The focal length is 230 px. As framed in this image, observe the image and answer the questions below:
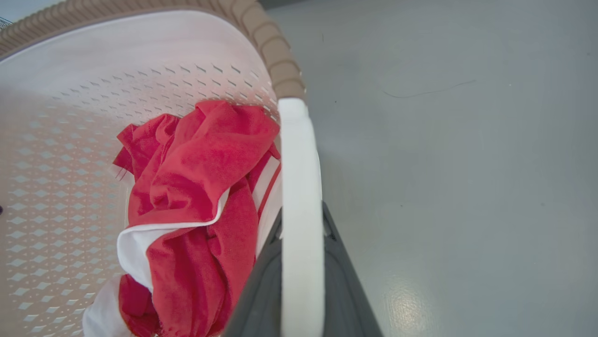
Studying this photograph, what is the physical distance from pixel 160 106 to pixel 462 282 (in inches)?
11.17

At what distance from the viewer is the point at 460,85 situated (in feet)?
0.64

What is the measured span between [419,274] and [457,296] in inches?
1.28

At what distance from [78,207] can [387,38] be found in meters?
0.33

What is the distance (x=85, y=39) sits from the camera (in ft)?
0.38

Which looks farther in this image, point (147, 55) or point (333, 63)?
point (333, 63)

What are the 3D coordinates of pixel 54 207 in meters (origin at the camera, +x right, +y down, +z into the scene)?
(-0.213, 0.034, 0.189)

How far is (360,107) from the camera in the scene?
0.22 metres

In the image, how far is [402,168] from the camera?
20.4 cm

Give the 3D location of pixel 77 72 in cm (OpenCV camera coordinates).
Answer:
(-14.6, -6.3, 14.3)

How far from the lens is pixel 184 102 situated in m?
0.17

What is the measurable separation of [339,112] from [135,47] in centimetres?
16.4

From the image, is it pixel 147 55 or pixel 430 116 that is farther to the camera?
pixel 430 116

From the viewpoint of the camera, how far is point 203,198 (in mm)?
140

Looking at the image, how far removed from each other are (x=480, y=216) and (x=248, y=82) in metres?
0.21

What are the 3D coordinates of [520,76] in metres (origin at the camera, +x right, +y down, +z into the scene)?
(0.186, -0.077, 0.184)

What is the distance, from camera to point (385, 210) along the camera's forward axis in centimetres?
20.5

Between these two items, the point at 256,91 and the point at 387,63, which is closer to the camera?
the point at 256,91

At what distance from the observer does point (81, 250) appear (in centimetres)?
20.1

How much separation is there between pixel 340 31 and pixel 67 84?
0.759ft

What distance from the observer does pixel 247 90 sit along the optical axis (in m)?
0.15
